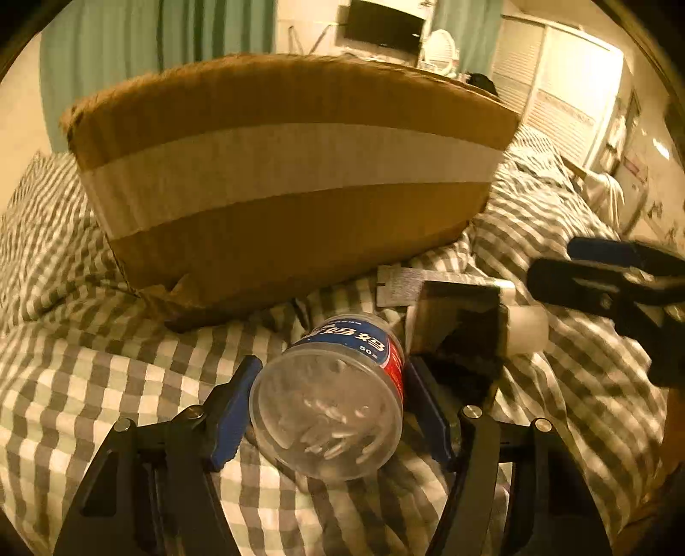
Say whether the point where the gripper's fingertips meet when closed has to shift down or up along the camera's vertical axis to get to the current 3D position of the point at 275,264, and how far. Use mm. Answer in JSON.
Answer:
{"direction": "up", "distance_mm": 49}

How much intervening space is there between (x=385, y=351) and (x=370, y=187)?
0.08m

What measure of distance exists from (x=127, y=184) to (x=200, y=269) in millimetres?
52

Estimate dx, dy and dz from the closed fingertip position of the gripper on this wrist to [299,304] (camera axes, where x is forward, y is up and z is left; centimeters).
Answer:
(5.3, 2.7, 2.4)

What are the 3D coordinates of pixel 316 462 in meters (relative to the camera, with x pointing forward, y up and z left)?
(0.089, -0.067, 0.006)

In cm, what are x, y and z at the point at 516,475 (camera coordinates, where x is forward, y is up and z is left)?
(5.3, -5.8, -5.8)

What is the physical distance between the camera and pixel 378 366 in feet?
0.30

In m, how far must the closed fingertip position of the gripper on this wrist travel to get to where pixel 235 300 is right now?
0.06

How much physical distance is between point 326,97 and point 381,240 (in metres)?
0.10

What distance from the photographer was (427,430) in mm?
80

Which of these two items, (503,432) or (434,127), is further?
(434,127)

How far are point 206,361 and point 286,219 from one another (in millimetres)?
88

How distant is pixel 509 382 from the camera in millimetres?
127

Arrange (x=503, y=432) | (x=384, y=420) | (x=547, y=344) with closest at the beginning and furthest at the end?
1. (x=503, y=432)
2. (x=384, y=420)
3. (x=547, y=344)

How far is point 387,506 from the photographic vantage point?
0.08 meters

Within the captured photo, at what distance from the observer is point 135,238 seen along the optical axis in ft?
0.25

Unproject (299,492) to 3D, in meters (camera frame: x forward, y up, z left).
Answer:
(0.091, -0.088, 0.015)

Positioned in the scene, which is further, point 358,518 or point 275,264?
point 275,264

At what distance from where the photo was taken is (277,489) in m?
0.09

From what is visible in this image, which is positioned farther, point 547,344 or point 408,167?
point 547,344

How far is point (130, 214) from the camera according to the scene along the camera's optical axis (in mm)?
70

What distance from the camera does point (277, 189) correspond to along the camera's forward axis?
9.8 centimetres

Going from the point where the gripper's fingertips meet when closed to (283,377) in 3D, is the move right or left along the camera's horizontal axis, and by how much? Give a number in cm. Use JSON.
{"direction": "left", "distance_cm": 1.8}

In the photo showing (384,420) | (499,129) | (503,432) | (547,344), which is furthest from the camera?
(547,344)

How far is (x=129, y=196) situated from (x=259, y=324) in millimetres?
116

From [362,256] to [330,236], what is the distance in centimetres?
3.7

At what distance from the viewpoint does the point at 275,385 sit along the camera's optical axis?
94 millimetres
